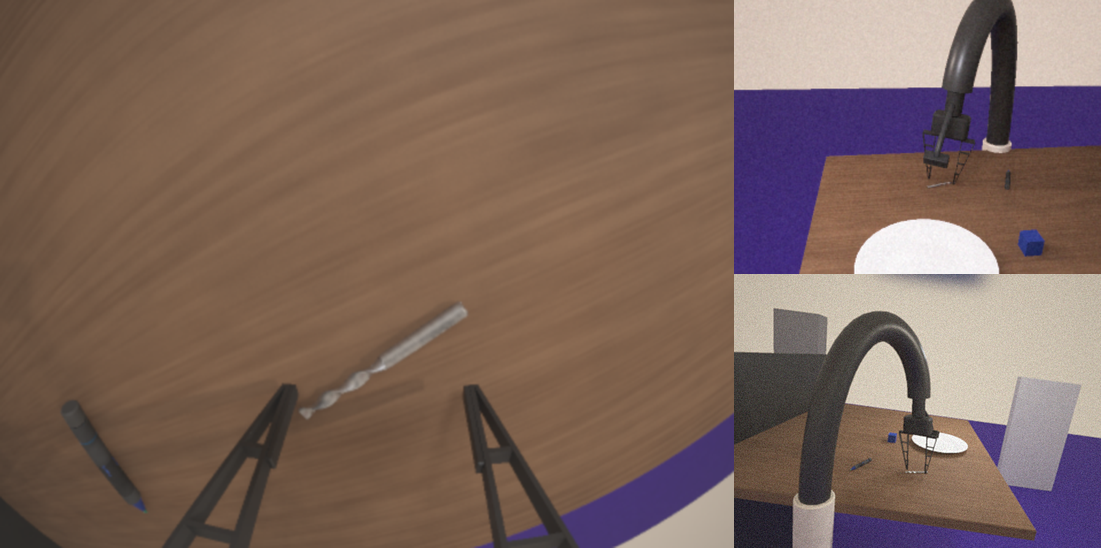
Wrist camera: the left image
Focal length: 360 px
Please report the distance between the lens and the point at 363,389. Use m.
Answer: Around 0.131 meters.
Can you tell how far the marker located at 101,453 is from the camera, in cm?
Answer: It's 14.5 centimeters away.
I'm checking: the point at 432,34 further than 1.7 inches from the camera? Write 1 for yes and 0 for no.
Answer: 1
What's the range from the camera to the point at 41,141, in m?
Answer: That's 0.090 meters.
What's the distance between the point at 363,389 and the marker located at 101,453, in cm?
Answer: Around 16.1 centimeters, point to point.
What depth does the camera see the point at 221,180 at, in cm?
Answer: It's 9.9 centimeters away.
